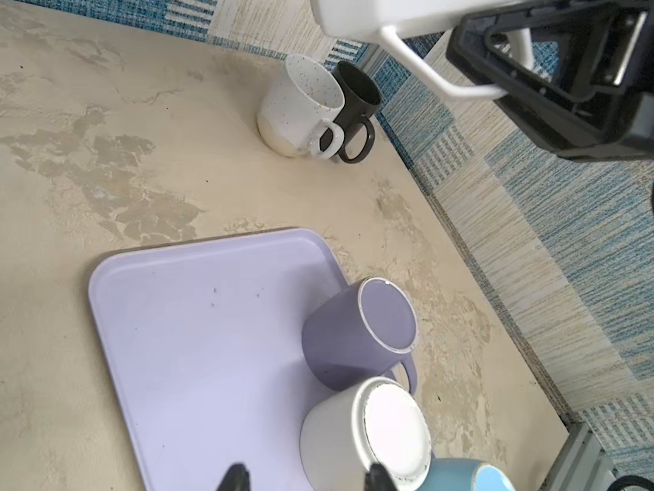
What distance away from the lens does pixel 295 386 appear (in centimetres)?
36.9

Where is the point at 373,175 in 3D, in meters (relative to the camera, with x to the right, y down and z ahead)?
(0.075, -0.108, 0.664)

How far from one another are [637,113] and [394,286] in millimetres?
246

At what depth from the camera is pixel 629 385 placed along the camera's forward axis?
605 mm

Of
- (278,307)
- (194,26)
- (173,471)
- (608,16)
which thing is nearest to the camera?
(608,16)

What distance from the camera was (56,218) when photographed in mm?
322

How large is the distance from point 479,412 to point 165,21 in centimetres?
65.4

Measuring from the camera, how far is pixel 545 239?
65.8cm

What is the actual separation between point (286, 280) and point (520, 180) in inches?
18.14

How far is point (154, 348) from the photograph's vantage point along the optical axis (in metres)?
0.311

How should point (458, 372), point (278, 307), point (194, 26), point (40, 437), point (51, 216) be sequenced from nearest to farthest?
point (40, 437) < point (51, 216) < point (278, 307) < point (458, 372) < point (194, 26)

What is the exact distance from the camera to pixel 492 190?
70.7cm

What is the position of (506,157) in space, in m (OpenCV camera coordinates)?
(0.302, -0.138, 0.685)

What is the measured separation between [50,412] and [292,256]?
0.264 m

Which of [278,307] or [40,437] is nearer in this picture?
[40,437]

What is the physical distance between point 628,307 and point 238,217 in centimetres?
57.4

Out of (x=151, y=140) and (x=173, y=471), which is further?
(x=151, y=140)

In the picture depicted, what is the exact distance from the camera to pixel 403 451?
301 mm

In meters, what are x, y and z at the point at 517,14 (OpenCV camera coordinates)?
(0.090, -0.101, 0.194)

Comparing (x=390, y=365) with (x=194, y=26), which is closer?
(x=390, y=365)

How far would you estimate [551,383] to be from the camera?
2.218 feet

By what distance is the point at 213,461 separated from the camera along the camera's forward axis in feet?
0.964

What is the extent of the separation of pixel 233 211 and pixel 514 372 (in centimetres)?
47.6
